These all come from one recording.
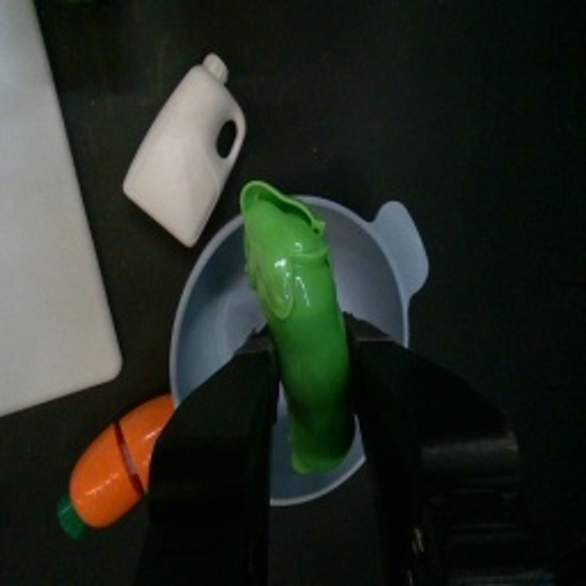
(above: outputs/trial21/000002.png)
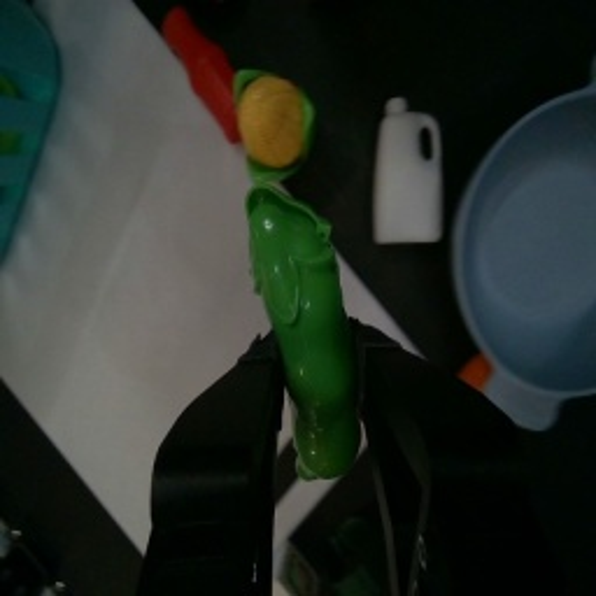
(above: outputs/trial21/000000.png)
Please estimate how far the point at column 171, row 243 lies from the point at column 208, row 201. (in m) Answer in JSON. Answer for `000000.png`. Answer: {"value_m": 0.039}
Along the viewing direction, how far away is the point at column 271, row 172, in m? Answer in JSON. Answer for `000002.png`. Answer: {"value_m": 0.222}
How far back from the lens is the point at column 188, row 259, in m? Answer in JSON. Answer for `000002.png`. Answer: {"value_m": 0.219}
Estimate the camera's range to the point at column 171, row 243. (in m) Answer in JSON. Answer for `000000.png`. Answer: {"value_m": 0.273}
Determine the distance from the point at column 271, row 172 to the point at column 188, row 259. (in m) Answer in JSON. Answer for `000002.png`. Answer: {"value_m": 0.064}
